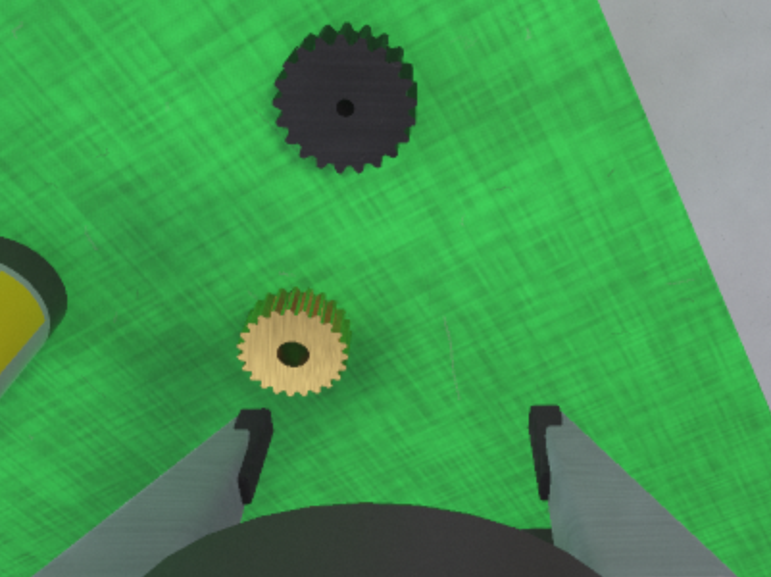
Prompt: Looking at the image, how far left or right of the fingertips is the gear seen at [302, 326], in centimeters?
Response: 4.8cm left

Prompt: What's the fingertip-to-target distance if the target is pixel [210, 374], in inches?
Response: 7.2in

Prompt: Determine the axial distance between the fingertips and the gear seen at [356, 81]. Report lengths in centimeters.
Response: 10.3cm

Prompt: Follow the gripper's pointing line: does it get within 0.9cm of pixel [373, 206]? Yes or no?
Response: no

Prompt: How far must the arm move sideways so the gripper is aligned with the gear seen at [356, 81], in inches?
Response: 0.7in left

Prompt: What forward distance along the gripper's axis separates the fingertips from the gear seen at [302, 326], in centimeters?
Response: 10.9cm

